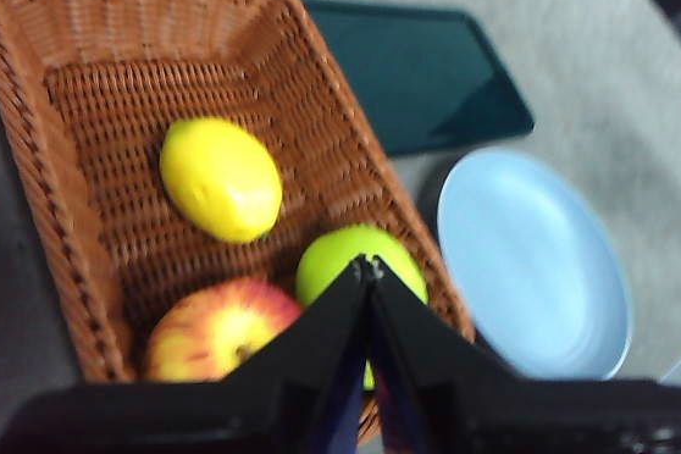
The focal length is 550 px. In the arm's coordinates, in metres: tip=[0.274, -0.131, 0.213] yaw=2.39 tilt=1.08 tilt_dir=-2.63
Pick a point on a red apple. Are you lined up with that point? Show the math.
Red apple: pixel (219, 326)
Where the gripper would land if it went straight down: (172, 433)
Error right in the image ≈ -0.004 m
Error up in the image ≈ 0.028 m
Image right, in the arm's axes = (cos(yaw), sin(yaw)) = (cos(2.39), sin(2.39)) = (-0.731, 0.683)
Image up, in the arm's axes = (-sin(yaw), cos(yaw)) = (-0.683, -0.731)
Move = error right × image right + error up × image up = -0.004 × (-0.731, 0.683) + 0.028 × (-0.683, -0.731) = (-0.016, -0.023) m
New position = tip + move = (0.274, -0.131) + (-0.016, -0.023) = (0.258, -0.154) m
Length of the move = √((-0.016)² + (-0.023)²) = 0.028 m
Lined up (within 0.02 m)? 0.028 ≥ 0.02, so no
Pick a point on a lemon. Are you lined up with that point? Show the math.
Lemon: pixel (221, 177)
Where the gripper would land if it went straight down: (172, 433)
Error right in the image ≈ -0.013 m, after correcting for the viewing angle (in raw pixels, the point is right of the landing spot)
Error up in the image ≈ 0.109 m
Image right, in the arm's axes = (cos(yaw), sin(yaw)) = (cos(2.39), sin(2.39)) = (-0.731, 0.683)
Image up, in the arm's axes = (-sin(yaw), cos(yaw)) = (-0.683, -0.731)
Move = error right × image right + error up × image up = -0.013 × (-0.731, 0.683) + 0.109 × (-0.683, -0.731) = (-0.065, -0.089) m
New position = tip + move = (0.274, -0.131) + (-0.065, -0.089) = (0.209, -0.220) m
Length of the move = √((-0.065)² + (-0.089)²) = 0.110 m
Lined up (within 0.02 m)? 0.110 ≥ 0.02, so no
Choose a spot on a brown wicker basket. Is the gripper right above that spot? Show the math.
Brown wicker basket: pixel (104, 28)
Where the gripper would land if it went straight down: (172, 433)
Error right in the image ≈ -0.093 m
Error up in the image ≈ 0.213 m
Image right, in the arm's axes = (cos(yaw), sin(yaw)) = (cos(2.39), sin(2.39)) = (-0.731, 0.683)
Image up, in the arm's axes = (-sin(yaw), cos(yaw)) = (-0.683, -0.731)
Move = error right × image right + error up × image up = -0.093 × (-0.731, 0.683) + 0.213 × (-0.683, -0.731) = (-0.077, -0.219) m
New position = tip + move = (0.274, -0.131) + (-0.077, -0.219) = (0.197, -0.350) m
Length of the move = √((-0.077)² + (-0.219)²) = 0.232 m
Lined up (within 0.02 m)? 0.232 ≥ 0.02, so no
